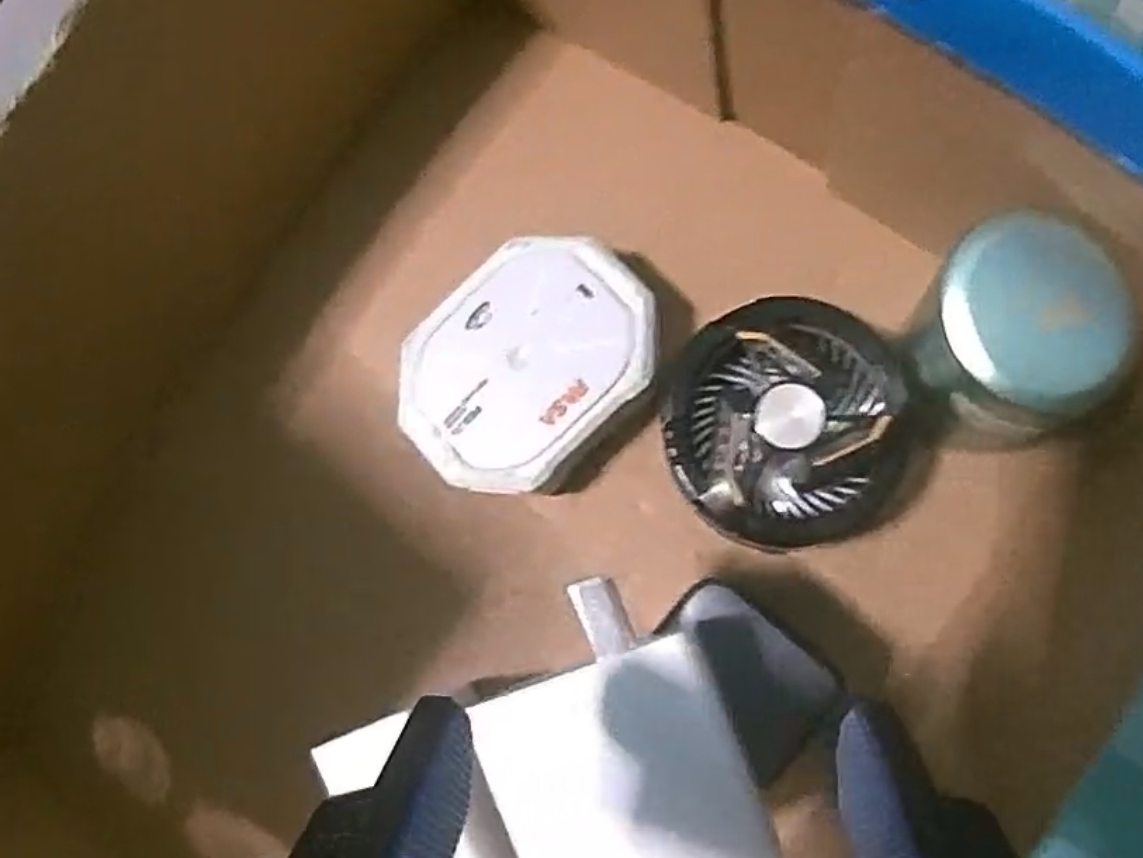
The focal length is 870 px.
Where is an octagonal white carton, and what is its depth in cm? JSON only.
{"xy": [536, 362], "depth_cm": 20.8}
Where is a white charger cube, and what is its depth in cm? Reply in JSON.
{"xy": [648, 791], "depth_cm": 15.6}
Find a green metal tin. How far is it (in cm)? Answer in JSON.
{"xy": [1035, 327], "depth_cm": 15.5}
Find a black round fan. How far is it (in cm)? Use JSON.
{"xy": [789, 425], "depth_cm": 19.3}
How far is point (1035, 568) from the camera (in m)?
0.175
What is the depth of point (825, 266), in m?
0.224
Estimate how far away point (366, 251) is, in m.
0.236
